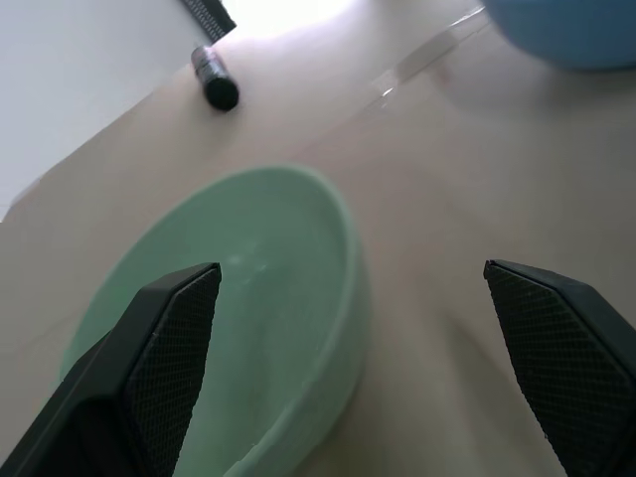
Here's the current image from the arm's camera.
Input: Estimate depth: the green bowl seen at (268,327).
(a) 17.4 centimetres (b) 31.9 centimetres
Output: a
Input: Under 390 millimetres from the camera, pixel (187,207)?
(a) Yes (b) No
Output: a
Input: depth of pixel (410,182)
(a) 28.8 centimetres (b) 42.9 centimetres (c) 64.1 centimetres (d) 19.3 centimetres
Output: d
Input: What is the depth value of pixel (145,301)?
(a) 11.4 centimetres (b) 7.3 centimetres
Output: b
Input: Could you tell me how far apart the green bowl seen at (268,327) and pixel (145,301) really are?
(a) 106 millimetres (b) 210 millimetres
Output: a
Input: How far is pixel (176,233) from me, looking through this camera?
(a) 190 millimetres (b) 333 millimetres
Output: a
